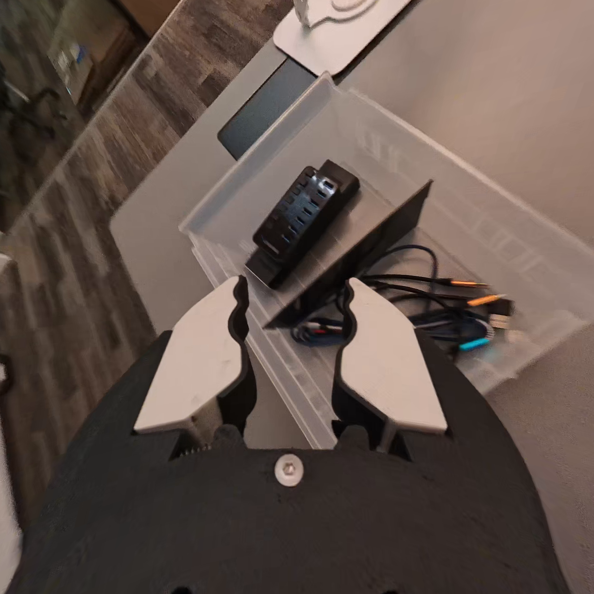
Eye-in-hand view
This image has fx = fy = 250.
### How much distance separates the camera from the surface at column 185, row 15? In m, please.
1.78m from the camera.

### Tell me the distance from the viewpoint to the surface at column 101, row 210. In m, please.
Depth: 1.78m.

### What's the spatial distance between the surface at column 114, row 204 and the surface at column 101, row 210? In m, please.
The distance is about 0.13m.

